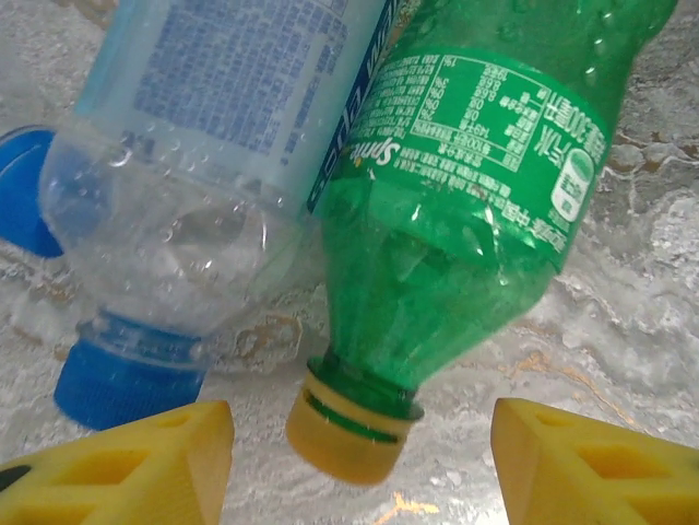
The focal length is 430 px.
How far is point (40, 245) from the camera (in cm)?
11.1
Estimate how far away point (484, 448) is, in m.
0.14
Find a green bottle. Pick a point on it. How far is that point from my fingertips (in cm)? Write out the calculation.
Where the fingertips would meet: pixel (360, 424), depth ≈ 9.3 cm
Green bottle: pixel (462, 186), depth ≈ 8.2 cm
Ahead = object depth − fingertip depth = 8.2 − 9.3 = -1.1 cm
Right of the fingertips ≈ 1.9 cm
Down from the fingertips ≈ -5.0 cm
Distance = √(ahead² + right² + down²) = √((-1.1)² + 1.9² + (-5.0)²) = 5.5 cm
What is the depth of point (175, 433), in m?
0.07
